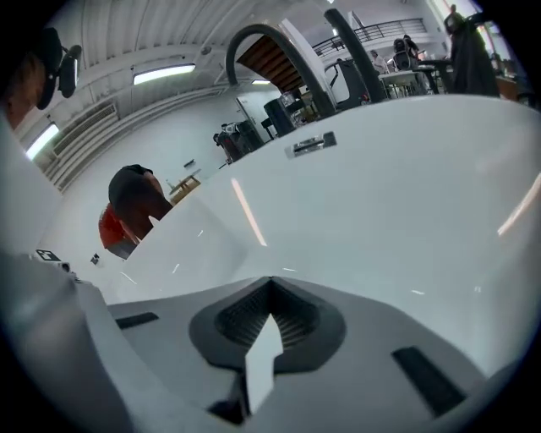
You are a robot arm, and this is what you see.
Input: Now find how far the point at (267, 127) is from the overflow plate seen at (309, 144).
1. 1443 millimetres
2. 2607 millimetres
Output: 2.
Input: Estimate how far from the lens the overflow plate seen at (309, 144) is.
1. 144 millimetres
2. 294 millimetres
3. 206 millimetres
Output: 3.
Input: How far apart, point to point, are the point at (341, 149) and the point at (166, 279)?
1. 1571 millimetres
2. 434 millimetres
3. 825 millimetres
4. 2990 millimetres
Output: 3.
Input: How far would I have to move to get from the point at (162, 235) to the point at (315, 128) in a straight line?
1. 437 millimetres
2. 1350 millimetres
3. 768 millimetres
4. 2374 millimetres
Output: 3.
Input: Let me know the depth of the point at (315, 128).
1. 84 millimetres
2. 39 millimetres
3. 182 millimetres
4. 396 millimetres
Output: 3.
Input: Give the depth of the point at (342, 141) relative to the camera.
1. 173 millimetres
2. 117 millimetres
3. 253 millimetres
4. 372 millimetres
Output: 1.
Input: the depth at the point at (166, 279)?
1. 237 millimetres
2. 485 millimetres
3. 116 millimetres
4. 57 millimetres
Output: 2.
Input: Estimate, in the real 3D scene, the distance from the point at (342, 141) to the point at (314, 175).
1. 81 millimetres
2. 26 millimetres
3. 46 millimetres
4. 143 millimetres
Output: 1.
